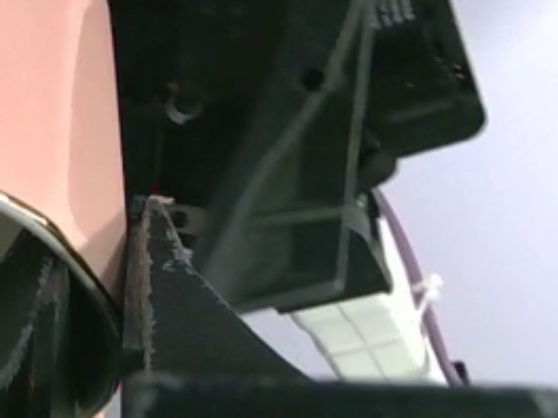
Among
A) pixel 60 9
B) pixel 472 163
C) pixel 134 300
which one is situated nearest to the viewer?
pixel 134 300

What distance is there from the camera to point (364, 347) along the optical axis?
0.45 m

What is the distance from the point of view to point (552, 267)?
35.11 inches

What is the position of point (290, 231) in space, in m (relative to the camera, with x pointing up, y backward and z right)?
(-0.006, -0.248, 0.003)

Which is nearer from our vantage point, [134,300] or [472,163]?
[134,300]

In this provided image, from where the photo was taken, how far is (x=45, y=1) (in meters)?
0.13

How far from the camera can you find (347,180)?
0.25 meters

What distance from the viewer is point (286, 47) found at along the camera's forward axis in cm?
23.8

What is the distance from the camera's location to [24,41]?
123 millimetres

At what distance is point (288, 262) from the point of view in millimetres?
247

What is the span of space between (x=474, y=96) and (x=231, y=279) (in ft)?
0.55

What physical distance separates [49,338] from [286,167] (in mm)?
157

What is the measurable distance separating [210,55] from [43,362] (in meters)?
0.19

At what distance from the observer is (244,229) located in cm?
21.6

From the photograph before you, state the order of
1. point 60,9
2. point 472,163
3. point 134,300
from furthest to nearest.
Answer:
1. point 472,163
2. point 60,9
3. point 134,300

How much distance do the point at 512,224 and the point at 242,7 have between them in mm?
684

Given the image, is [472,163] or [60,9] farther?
[472,163]

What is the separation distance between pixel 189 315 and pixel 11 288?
2.2 cm

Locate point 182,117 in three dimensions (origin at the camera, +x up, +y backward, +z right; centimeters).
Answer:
(3.0, -26.6, -3.1)

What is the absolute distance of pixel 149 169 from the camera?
27.0cm

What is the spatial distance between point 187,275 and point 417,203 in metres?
0.81

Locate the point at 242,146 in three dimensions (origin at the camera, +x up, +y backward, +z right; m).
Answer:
(0.017, -0.220, -0.010)
